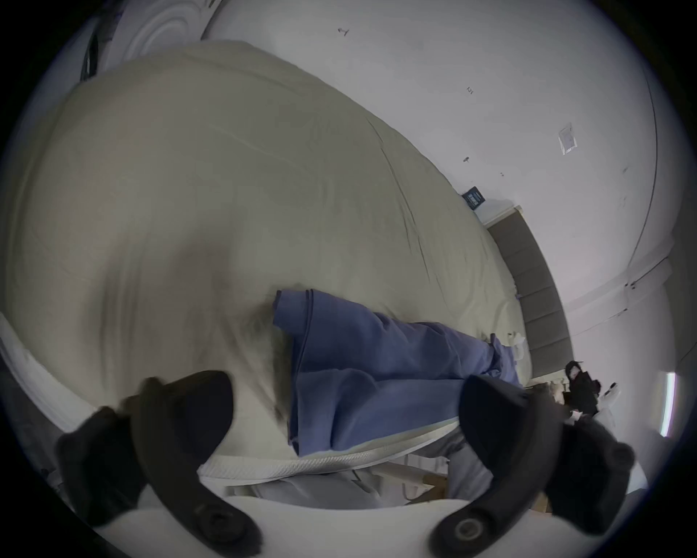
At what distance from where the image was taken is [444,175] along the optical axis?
1.09 m

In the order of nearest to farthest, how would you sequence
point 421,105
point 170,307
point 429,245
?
point 170,307 < point 429,245 < point 421,105

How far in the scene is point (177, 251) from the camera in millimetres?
123

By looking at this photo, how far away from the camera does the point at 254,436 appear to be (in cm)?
10.9

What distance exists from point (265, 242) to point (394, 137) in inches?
30.83

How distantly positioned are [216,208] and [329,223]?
126 mm

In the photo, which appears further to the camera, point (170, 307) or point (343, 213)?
point (343, 213)

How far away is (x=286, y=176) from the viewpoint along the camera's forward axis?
0.735ft

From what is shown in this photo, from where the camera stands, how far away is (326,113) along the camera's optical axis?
1.275ft

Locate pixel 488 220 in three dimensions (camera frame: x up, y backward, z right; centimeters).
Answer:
(46.4, -133.0, 108.7)

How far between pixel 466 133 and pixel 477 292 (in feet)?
3.10

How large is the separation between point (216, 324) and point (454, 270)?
465 millimetres

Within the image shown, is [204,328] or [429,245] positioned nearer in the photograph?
[204,328]

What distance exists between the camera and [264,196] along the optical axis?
0.19 m

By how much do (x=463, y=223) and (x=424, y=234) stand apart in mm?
477

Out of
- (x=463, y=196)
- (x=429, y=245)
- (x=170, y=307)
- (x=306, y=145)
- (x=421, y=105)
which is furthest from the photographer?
(x=463, y=196)

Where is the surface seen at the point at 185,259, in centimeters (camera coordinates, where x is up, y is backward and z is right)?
(1.6, -12.6, -12.6)

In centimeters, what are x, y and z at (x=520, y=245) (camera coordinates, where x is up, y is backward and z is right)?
(23.3, -105.1, 114.0)

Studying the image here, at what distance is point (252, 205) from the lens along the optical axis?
0.18 metres

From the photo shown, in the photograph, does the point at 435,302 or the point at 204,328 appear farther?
the point at 435,302

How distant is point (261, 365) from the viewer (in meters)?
0.14

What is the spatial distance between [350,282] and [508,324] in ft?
2.87

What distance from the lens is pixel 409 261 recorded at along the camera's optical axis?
31.9 centimetres
